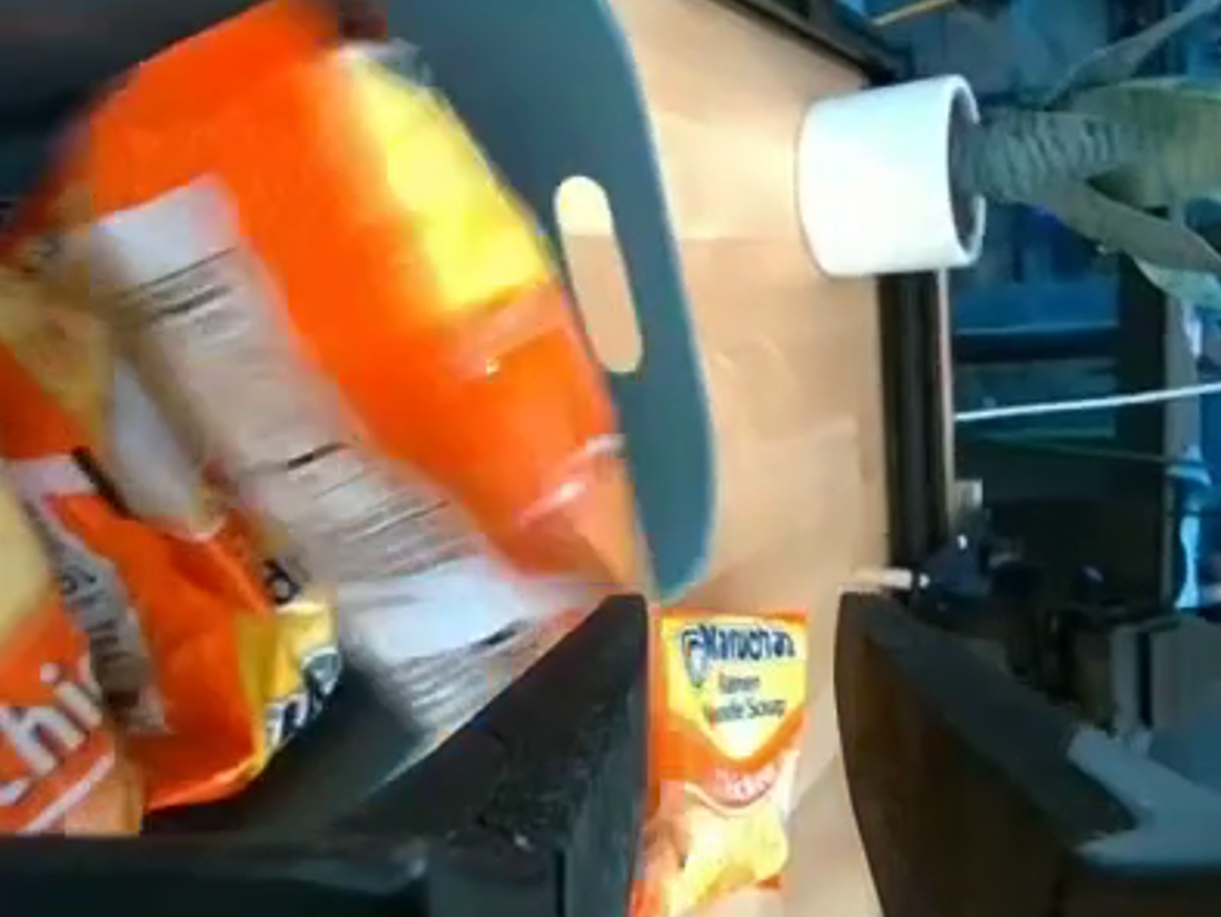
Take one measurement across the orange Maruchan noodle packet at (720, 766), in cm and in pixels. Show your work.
Physical span ≈ 10.1 cm
Opposite edges: (709, 899), (733, 618)
Apparent span = √((733 − 709)² + (899 − 618)²) = 282 px
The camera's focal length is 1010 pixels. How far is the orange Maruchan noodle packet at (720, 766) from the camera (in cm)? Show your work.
Distance = focal length × physical span ÷ apparent span = 1010 × 10.1 ÷ 282 = 36.2 cm
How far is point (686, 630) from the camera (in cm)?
34.3
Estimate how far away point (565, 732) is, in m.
0.073
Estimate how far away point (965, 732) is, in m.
0.073
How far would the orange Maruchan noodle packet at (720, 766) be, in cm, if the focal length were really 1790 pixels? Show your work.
Distance = focal length × physical span ÷ apparent span = 1790 × 10.1 ÷ 282 = 64.1 cm
